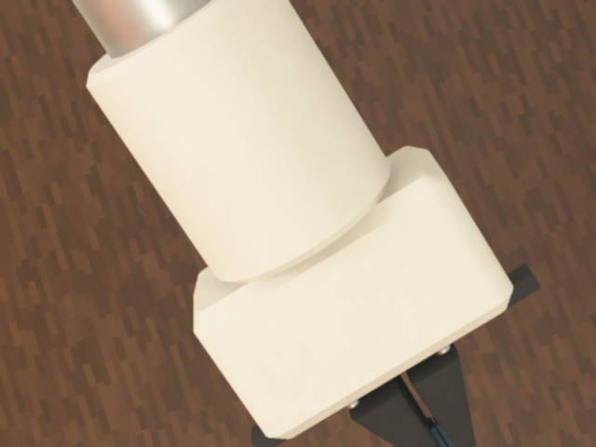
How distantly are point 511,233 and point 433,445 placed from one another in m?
1.14

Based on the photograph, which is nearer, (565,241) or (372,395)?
(372,395)

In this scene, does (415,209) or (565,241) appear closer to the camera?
(415,209)

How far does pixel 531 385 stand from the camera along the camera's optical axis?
1536mm

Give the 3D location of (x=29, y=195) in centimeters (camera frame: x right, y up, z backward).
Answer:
(-30.8, 3.3, -158.8)

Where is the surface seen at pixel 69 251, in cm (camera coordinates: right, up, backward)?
(-26.0, -3.2, -157.2)

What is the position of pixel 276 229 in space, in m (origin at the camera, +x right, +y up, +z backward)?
(-0.007, -0.002, -0.411)

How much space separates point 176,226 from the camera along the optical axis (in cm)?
157.8

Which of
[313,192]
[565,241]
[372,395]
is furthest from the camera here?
[565,241]

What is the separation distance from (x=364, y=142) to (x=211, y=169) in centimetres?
5.0

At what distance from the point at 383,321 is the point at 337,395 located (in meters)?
0.03

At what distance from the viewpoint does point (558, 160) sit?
5.231ft

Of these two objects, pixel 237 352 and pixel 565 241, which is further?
pixel 565 241

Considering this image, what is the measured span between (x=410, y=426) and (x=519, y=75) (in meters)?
1.21

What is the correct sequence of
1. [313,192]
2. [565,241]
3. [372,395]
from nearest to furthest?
1. [313,192]
2. [372,395]
3. [565,241]

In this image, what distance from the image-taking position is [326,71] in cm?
42.3

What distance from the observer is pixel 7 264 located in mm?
1569

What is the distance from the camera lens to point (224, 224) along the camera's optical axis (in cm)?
41.5

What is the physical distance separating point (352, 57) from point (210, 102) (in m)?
1.24

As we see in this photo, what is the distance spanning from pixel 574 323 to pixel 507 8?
0.38m

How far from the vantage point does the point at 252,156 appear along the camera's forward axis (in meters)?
0.40

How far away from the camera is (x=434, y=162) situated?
1.453 ft

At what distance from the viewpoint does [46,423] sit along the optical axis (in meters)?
1.53
